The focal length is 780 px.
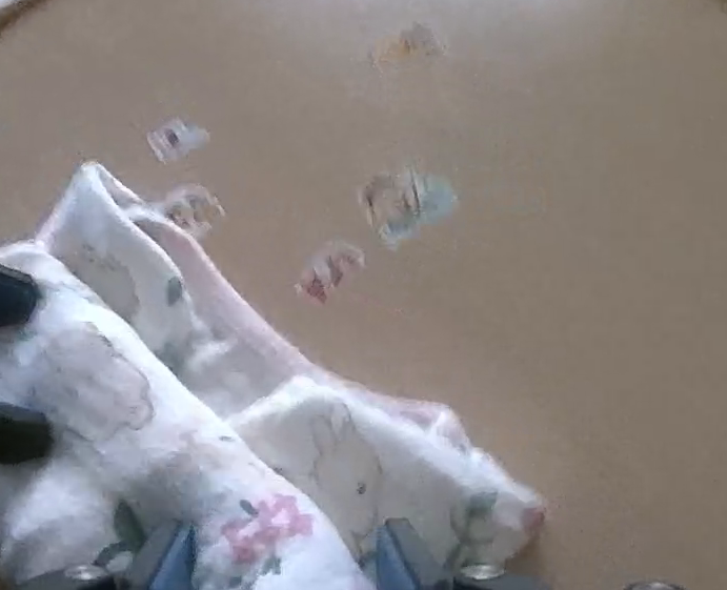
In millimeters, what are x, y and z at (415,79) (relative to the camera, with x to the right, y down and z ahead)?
(20, -80, 282)

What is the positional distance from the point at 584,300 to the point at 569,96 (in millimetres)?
85

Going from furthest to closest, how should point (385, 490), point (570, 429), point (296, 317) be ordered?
point (296, 317) → point (570, 429) → point (385, 490)

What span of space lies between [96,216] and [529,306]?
0.442 ft

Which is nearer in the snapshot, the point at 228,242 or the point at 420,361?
the point at 420,361

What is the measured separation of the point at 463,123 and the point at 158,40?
0.465ft

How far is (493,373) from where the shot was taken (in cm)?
21.5

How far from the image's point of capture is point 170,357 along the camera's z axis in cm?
21.0

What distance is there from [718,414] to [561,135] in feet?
0.356

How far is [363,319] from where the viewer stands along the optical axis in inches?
9.05

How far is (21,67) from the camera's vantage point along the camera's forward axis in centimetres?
32.5

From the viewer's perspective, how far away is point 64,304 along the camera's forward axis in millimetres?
204

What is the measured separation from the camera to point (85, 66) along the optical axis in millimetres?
317

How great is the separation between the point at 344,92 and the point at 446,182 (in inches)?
2.31

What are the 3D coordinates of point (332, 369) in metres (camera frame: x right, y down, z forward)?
(-0.009, 0.021, 0.222)

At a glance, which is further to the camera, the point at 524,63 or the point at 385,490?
the point at 524,63

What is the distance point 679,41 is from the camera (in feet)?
0.910

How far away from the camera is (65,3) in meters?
0.348

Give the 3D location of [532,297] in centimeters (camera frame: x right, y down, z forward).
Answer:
(5.0, 0.0, 22.6)

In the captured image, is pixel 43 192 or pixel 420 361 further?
pixel 43 192

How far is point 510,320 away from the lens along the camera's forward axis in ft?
0.732

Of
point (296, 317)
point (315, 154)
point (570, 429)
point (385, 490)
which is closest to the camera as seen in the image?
point (385, 490)

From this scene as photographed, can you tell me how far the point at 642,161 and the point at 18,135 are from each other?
242 millimetres
